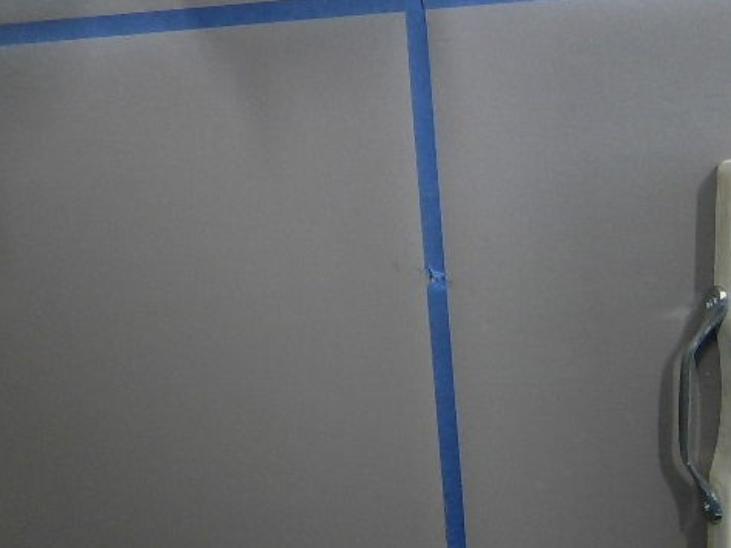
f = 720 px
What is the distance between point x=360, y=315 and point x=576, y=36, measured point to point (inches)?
Around 6.7in
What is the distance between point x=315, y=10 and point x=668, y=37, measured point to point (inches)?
Around 6.8in
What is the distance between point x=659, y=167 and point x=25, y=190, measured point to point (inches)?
Around 12.1in
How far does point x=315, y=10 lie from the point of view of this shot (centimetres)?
Around 33.9cm
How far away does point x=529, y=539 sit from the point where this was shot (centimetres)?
Around 37.2cm
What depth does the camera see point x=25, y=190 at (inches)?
Around 13.2in
